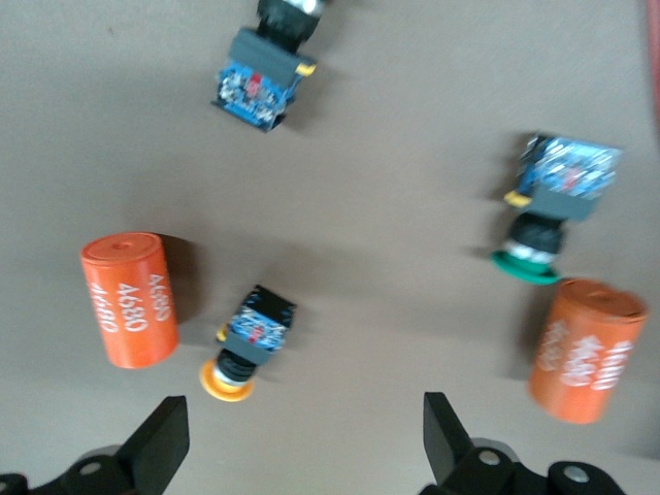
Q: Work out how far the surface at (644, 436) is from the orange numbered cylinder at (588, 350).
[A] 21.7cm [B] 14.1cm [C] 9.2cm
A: B
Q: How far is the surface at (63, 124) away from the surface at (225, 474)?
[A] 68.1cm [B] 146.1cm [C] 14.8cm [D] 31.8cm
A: D
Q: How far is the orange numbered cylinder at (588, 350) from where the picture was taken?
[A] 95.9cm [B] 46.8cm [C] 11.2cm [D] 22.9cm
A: D
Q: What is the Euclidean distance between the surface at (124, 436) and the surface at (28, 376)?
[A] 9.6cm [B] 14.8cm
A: A
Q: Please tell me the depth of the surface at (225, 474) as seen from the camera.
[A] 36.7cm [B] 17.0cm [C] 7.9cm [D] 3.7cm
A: A
